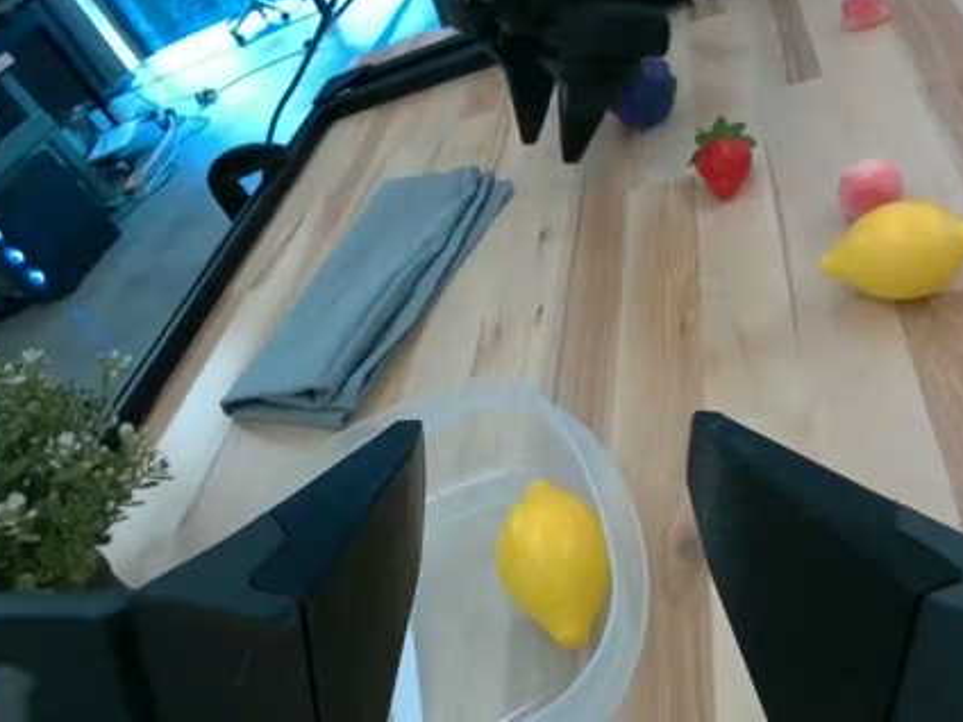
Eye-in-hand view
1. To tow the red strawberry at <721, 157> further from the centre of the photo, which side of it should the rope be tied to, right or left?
right
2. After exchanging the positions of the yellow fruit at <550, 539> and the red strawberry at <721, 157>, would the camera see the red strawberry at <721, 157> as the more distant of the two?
no
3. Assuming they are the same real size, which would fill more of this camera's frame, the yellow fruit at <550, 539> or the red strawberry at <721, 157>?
the yellow fruit
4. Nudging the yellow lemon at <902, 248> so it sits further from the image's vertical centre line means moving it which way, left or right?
right
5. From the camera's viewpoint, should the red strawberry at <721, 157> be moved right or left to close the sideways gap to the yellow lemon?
right
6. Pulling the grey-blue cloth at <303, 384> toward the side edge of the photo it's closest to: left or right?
left
